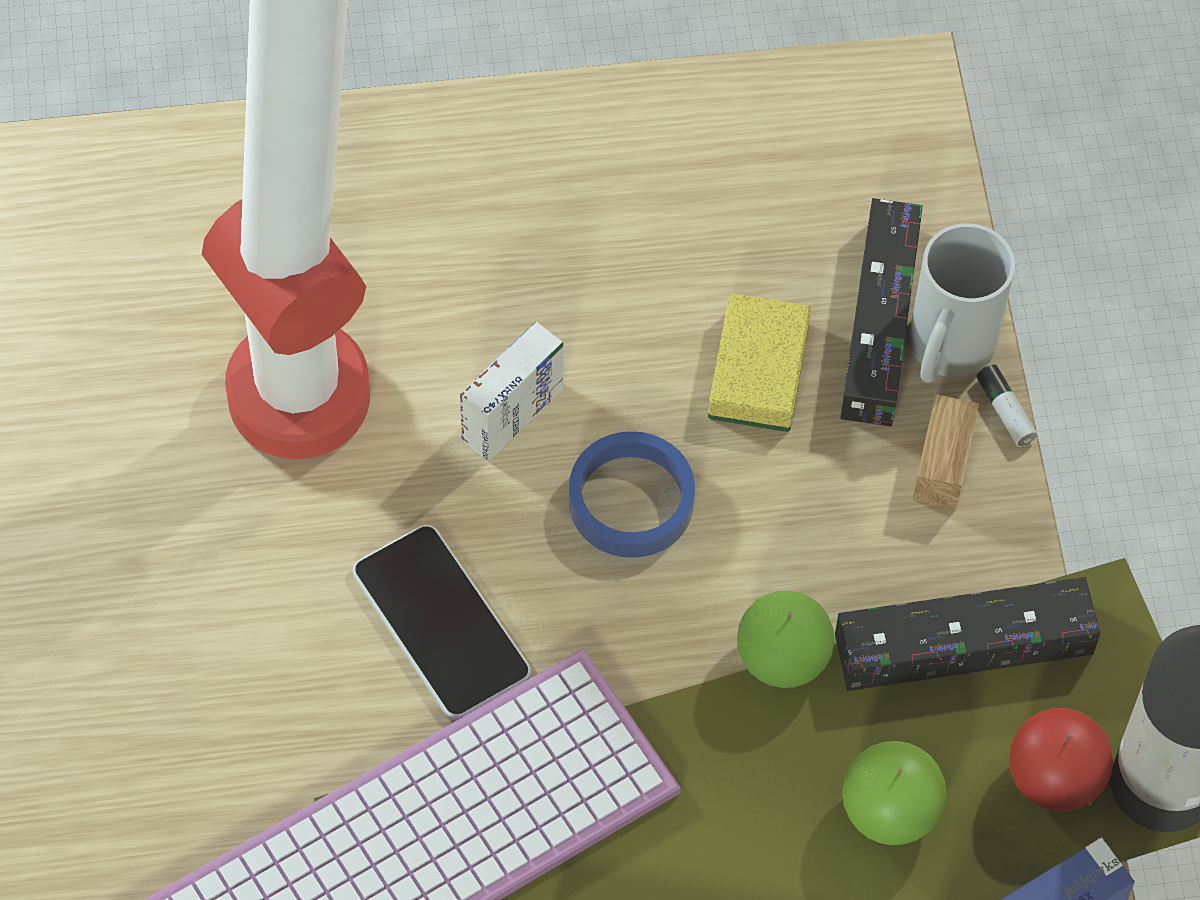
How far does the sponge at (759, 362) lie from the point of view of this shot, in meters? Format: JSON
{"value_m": 2.65}
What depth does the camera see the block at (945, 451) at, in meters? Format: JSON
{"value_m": 2.61}
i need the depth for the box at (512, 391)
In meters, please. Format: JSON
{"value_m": 2.59}
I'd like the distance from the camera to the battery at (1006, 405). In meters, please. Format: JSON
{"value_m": 2.65}
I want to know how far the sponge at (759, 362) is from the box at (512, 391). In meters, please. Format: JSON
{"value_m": 0.20}
